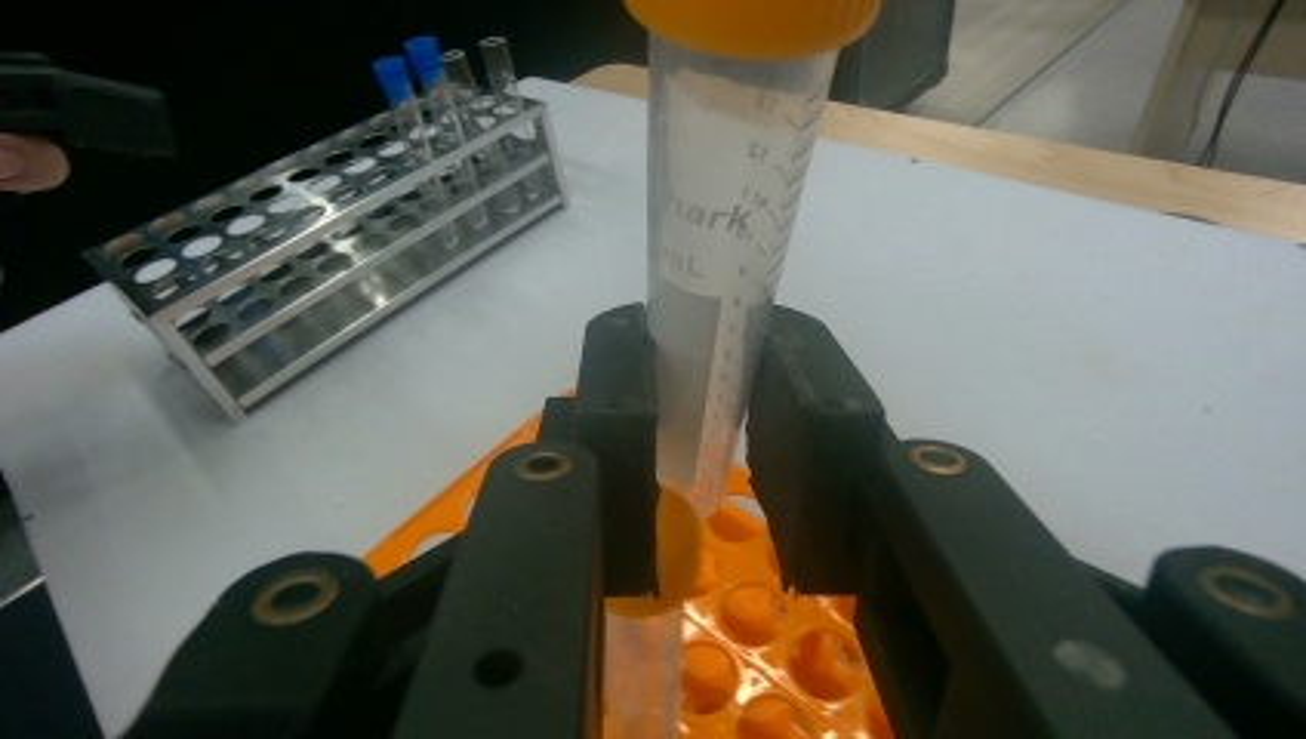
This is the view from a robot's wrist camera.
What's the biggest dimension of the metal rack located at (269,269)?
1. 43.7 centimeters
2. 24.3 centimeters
2. 24.3 centimeters
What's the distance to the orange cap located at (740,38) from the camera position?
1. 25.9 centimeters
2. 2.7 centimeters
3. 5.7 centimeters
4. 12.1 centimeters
3. 5.7 centimeters
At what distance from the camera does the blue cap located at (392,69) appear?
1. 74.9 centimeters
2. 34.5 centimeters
2. 34.5 centimeters
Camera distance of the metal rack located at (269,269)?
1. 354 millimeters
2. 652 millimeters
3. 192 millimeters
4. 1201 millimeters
1. 354 millimeters
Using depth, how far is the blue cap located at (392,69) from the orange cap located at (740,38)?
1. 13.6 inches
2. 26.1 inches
1. 13.6 inches
